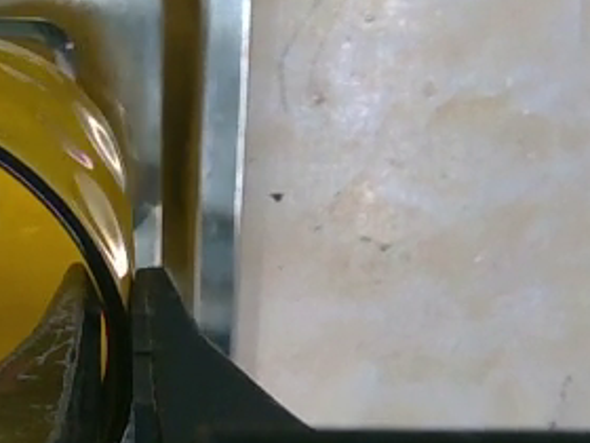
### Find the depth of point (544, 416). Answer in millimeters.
Approx. 244 millimeters.

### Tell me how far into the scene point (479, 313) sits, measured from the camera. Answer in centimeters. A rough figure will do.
Approx. 23 centimeters.

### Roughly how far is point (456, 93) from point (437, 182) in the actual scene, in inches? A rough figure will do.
Approx. 1 inch.

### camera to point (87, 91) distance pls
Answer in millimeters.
Approx. 194 millimeters.

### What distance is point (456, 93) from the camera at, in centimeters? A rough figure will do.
Approx. 21 centimeters.

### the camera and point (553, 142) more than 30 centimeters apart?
No.

